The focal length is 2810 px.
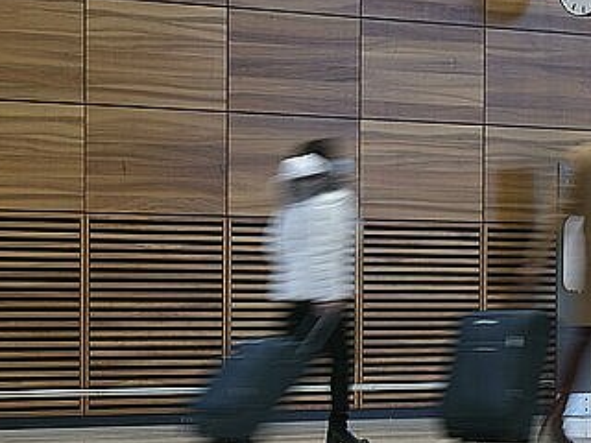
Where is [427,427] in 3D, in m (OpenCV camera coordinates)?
(0.84, 1.31, 17.95)

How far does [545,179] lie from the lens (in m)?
20.4

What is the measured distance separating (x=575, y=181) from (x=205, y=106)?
15.3 ft

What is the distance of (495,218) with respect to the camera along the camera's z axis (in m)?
20.2

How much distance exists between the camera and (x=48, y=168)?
17.8 m

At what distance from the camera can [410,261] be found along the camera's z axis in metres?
19.8

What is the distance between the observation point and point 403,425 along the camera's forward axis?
723 inches

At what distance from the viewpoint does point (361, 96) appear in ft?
63.4

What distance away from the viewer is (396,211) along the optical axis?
19623 millimetres

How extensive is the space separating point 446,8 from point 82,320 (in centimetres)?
363

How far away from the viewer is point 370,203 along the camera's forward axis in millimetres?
19494

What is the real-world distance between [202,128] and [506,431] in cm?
480

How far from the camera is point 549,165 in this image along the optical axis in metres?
20.3

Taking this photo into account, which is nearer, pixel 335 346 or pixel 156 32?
pixel 335 346

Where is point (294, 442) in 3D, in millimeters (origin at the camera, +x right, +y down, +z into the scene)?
(-5, 1220, 15543)

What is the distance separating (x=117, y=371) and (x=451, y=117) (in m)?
3.22

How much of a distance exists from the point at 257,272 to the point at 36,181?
2.00 meters

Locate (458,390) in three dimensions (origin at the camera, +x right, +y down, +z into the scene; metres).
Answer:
(0.84, 0.87, 14.50)

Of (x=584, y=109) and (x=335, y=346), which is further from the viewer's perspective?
(x=584, y=109)

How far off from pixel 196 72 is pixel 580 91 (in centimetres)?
343
